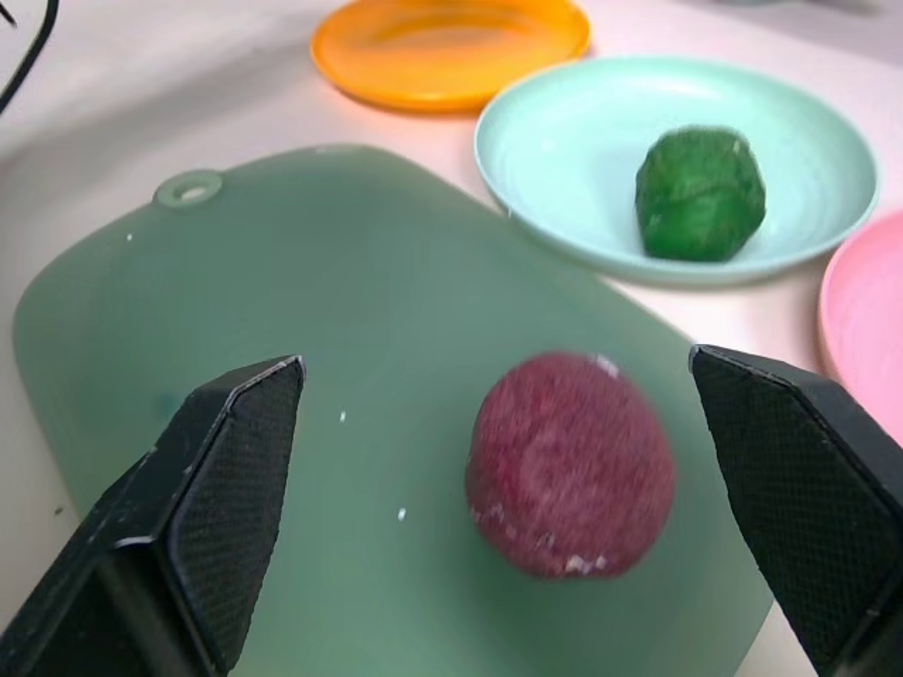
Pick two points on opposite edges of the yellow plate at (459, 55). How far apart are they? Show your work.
Real size ≈ 18.5 cm
Edges: (312, 55), (579, 55)
Size in the image = 579 - 312 = 267 px
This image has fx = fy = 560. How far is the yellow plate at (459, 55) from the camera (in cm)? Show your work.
Distance from the camera = focal length · real size / size in the image = 560 · 18.5 / 267 = 38.8 cm
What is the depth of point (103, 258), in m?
0.269
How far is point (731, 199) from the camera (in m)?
0.222
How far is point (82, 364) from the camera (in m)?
0.227
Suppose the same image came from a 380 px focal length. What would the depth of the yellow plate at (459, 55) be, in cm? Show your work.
Distance from the camera = focal length · real size / size in the image = 380 · 18.5 / 267 = 26.3 cm
